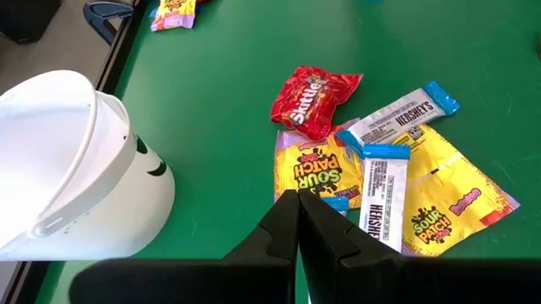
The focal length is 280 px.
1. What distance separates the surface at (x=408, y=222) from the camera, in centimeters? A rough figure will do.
approx. 19 cm
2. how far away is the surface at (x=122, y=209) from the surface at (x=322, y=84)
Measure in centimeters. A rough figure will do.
approx. 20 cm
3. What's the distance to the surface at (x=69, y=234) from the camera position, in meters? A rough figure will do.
approx. 0.18 m
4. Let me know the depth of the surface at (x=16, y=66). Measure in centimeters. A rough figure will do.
approx. 261 cm
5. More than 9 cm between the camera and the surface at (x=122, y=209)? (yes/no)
yes
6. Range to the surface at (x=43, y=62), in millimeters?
approx. 2485 mm
